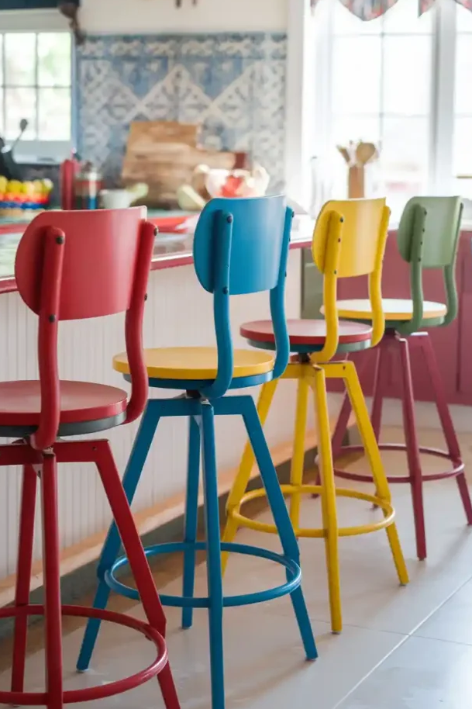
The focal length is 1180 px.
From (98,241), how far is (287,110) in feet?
12.0

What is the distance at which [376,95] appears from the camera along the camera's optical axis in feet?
18.4

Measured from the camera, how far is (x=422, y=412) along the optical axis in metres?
5.45

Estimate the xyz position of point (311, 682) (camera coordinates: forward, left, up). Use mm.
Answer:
(2664, -170, -735)

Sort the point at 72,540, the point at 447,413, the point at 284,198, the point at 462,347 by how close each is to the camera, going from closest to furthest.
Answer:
the point at 284,198, the point at 72,540, the point at 447,413, the point at 462,347

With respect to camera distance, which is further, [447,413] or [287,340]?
[447,413]

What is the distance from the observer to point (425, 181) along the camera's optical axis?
559 cm

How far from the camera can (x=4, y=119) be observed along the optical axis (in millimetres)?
6145

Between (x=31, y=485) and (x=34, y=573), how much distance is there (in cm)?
66

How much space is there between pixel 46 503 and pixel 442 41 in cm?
398

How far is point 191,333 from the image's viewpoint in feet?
12.0

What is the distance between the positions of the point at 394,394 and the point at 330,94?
1.48 metres

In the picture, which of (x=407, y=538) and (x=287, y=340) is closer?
(x=287, y=340)

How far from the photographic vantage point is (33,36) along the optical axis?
5.97m

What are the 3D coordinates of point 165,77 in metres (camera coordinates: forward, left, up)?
(5.78, 0.35, 1.35)

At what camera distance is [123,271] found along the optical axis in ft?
6.96

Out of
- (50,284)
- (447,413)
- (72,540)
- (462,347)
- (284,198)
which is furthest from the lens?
(462,347)

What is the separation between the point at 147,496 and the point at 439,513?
3.60 ft

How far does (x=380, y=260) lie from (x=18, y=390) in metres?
1.40

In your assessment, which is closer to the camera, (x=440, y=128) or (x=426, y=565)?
(x=426, y=565)

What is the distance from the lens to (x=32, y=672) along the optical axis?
2685mm

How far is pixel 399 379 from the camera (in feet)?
17.7

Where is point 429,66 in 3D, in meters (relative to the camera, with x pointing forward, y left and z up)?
(5.50, -0.90, 1.34)
